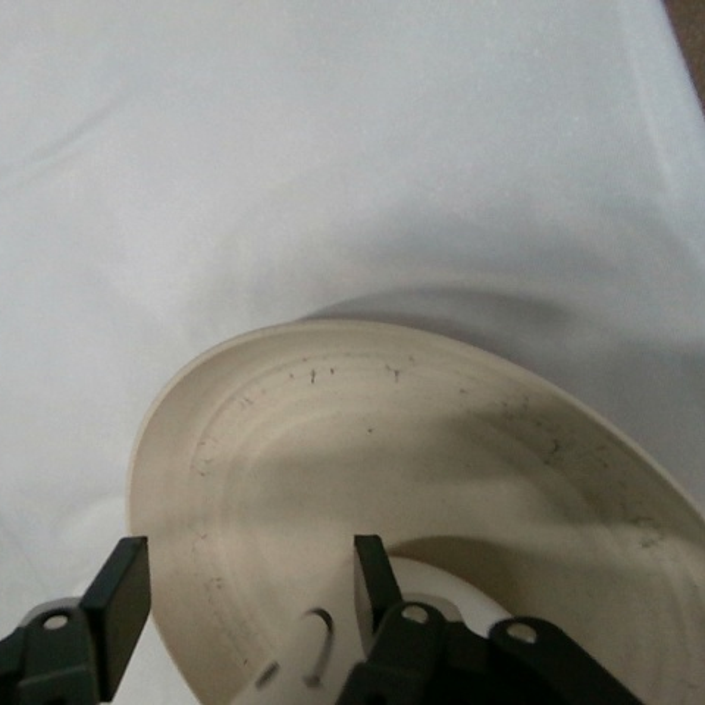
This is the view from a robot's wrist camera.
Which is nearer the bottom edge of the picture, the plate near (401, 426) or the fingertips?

the fingertips

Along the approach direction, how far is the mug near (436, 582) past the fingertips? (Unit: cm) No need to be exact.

roughly 3 cm

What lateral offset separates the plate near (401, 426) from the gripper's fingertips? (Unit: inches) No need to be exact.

right: 2 in

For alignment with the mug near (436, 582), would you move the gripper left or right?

right

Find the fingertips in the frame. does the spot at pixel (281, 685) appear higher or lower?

lower

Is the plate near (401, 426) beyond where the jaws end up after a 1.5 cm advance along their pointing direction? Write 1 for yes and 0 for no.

1

